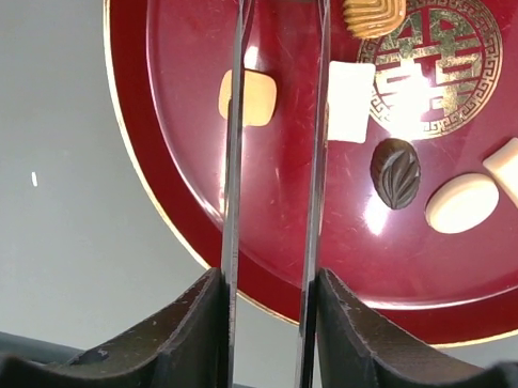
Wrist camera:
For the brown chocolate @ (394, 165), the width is 2.5 centimetres.
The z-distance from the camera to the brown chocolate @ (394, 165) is 21.0 centimetres.
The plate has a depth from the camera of 20.2 centimetres.
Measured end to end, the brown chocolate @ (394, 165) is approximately 3.6 centimetres.
